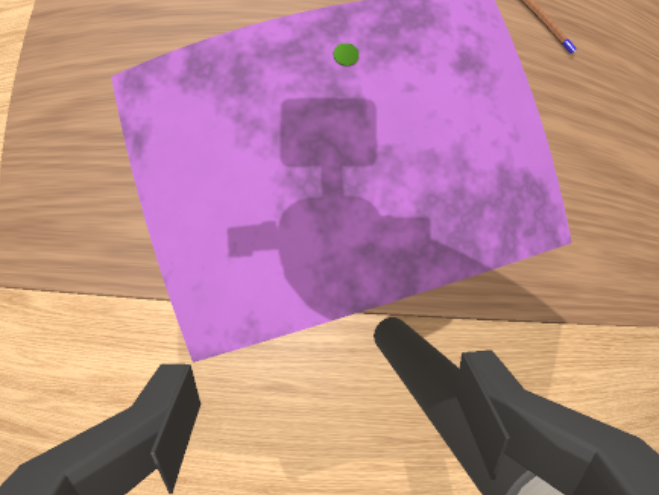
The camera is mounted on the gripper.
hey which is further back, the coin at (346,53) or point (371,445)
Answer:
Point (371,445) lies farther out.
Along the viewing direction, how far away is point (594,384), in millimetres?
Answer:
Close to 1040 mm.
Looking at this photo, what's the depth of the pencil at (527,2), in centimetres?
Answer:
It's 29.7 cm away.
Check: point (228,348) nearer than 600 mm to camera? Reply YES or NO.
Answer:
YES.
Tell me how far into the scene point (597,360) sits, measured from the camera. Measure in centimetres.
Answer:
103.7 cm, roughly.
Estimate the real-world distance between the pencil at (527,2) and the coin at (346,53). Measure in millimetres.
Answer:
Best guess: 183 mm.
